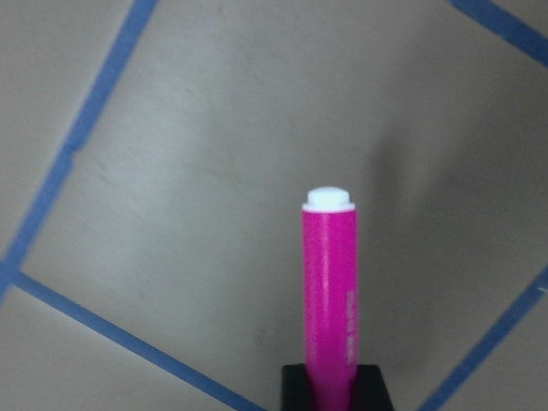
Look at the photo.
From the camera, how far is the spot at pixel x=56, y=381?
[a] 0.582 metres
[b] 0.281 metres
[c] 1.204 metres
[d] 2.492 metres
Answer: b
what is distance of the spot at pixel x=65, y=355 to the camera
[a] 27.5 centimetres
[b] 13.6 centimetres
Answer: a
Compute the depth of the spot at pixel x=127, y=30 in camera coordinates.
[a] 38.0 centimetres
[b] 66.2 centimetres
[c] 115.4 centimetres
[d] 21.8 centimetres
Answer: d
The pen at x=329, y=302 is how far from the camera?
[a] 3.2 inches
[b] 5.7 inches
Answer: b
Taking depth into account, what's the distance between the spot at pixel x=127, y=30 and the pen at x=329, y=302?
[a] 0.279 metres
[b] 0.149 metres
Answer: b
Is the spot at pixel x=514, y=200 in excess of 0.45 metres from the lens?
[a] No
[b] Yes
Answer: a
